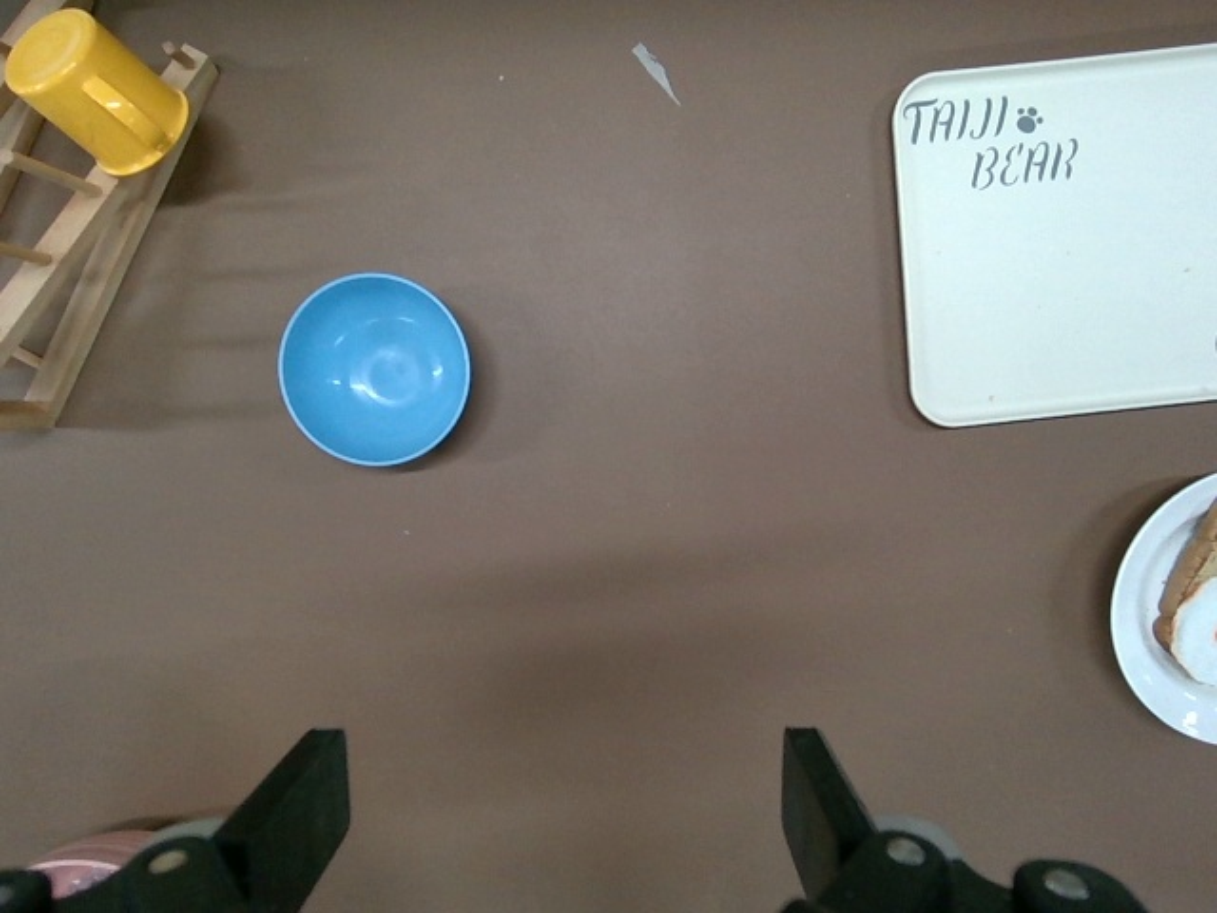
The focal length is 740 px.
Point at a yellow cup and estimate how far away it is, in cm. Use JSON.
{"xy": [90, 84], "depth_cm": 44.2}
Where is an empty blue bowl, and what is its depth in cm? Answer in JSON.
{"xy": [375, 369], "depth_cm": 55.6}
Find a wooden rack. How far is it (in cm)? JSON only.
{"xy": [80, 257], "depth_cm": 54.7}
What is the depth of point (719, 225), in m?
0.56
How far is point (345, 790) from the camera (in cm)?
14.9
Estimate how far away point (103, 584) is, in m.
0.58
